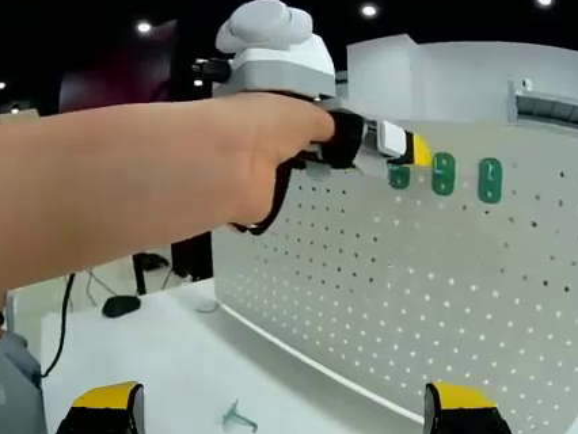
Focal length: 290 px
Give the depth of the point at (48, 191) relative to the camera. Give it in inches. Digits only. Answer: 3.0
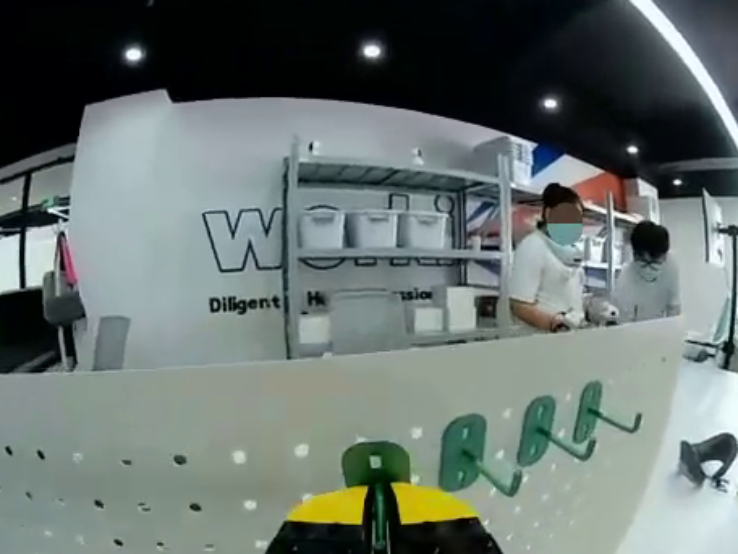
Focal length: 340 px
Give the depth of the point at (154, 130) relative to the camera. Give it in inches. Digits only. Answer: 78.4
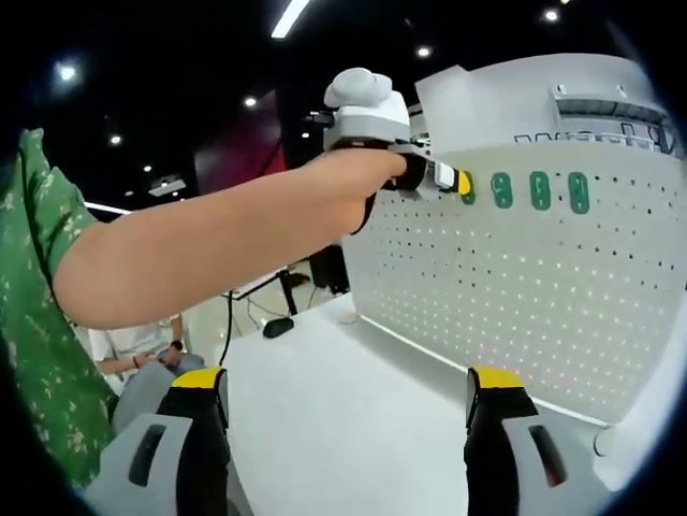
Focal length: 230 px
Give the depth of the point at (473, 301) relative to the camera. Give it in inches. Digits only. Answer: 12.1
